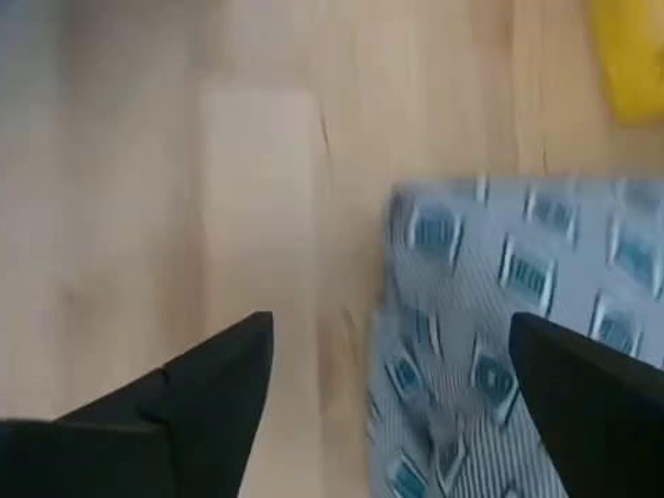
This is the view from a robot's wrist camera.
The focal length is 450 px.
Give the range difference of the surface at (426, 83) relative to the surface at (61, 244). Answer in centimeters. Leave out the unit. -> 2.7
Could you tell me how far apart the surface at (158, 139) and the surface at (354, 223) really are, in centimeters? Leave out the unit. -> 8.4
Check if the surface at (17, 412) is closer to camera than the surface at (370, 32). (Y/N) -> Y
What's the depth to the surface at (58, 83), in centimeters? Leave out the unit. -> 17.6
